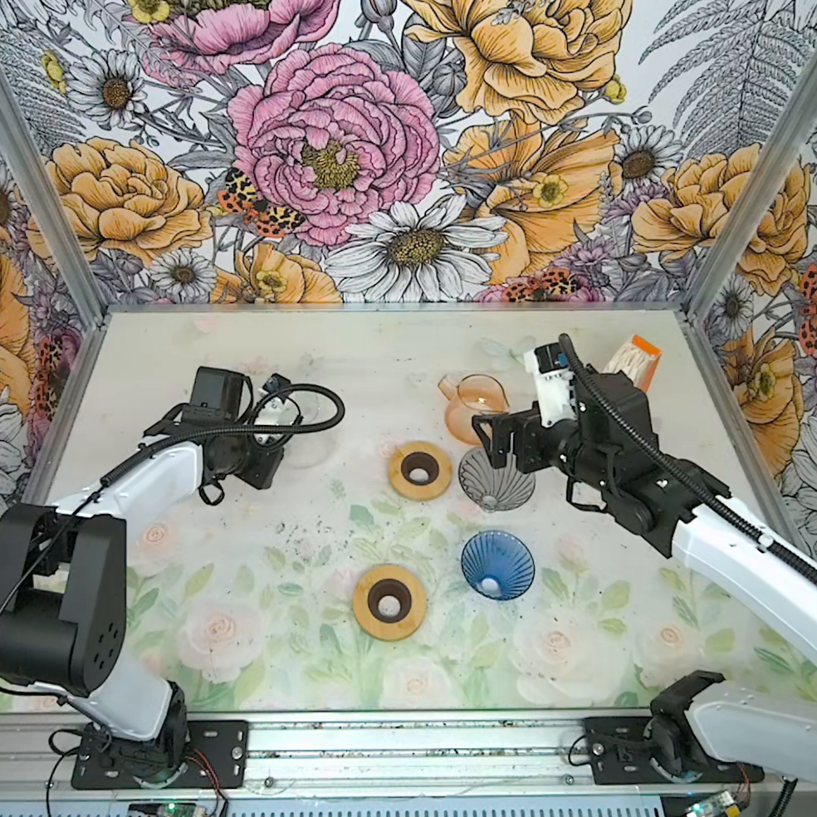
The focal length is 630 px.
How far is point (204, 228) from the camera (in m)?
1.141
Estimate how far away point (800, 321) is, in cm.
99.0
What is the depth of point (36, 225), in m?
1.071
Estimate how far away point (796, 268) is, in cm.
99.8
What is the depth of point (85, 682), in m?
0.455
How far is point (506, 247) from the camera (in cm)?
117.3
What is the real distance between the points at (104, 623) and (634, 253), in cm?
108.0
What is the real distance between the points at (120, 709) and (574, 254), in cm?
101.5
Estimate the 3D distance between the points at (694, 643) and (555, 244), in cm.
68.5
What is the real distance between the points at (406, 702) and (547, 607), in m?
0.230
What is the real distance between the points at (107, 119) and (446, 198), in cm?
55.9
